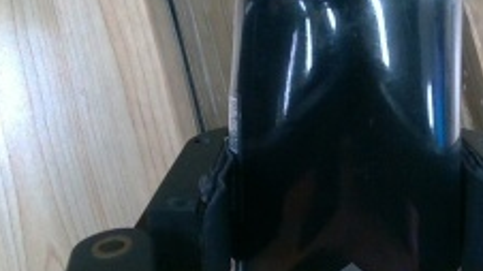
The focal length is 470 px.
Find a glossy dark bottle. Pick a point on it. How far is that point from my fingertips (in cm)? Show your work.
Where the fingertips would meet: pixel (337, 171), depth ~ 11.2 cm
Glossy dark bottle: pixel (347, 246), depth ~ 8.3 cm
Forward = object depth - fingertip depth = 8.3 - 11.2 = -2.9 cm
Right of the fingertips ~ 0.0 cm
Down from the fingertips ~ 1.1 cm
Straight-line distance = sqrt(forward**2 + right**2 + down**2) = sqrt((-2.9)**2 + 0.0**2 + 1.1**2) = 3.1 cm
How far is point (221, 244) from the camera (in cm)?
8.2
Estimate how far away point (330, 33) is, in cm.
8.0
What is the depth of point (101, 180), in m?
0.241
